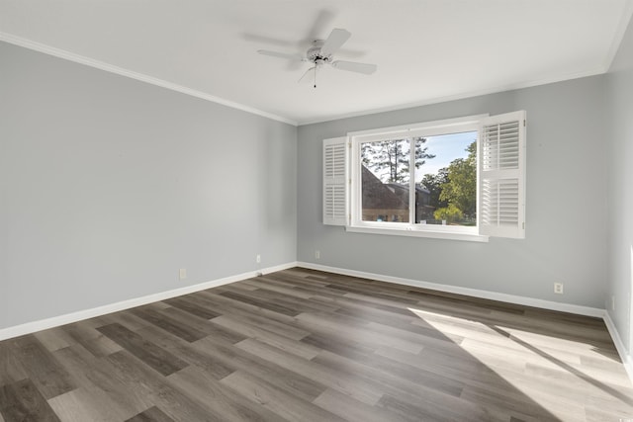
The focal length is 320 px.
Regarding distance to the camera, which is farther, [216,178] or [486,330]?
[216,178]

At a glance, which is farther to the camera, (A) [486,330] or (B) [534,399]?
(A) [486,330]

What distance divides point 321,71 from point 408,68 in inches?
35.1

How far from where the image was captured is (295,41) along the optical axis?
276 centimetres

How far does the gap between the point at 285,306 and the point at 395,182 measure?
8.07 feet

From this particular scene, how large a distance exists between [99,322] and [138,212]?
117 centimetres

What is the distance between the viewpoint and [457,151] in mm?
4254

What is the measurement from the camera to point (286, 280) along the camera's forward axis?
15.7ft

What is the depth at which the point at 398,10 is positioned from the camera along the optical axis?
7.54 feet

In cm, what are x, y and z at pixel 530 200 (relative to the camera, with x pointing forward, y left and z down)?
(363, -241, -12)

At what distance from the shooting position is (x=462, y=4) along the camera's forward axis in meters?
2.23

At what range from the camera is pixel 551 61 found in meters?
3.12

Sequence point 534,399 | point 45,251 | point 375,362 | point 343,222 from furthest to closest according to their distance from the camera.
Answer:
point 343,222 → point 45,251 → point 375,362 → point 534,399

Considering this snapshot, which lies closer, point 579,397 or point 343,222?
point 579,397

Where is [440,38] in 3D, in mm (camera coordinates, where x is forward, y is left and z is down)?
(2674, -1030, -1437)

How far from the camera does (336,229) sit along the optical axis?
5281 mm

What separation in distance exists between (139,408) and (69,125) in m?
2.66

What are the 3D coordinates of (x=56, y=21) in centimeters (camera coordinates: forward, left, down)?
(248, 200, -146)

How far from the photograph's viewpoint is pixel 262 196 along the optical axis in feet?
16.8

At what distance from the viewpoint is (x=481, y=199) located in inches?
150

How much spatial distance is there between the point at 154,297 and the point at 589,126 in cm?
507

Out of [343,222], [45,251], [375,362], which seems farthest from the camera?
[343,222]

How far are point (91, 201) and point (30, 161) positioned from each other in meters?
0.57
